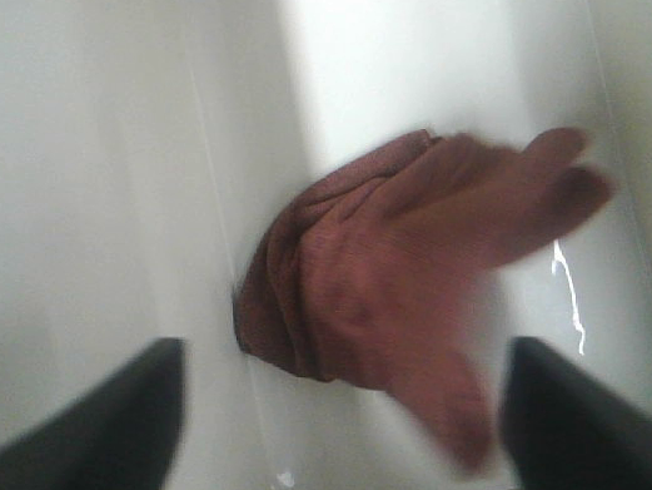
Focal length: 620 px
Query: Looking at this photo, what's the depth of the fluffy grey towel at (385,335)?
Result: The camera can't see the fluffy grey towel from here.
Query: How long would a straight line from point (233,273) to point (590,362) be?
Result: The distance of point (233,273) from point (590,362) is about 194 millimetres.
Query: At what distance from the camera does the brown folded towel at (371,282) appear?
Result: The range from the camera to the brown folded towel at (371,282) is 319 millimetres.
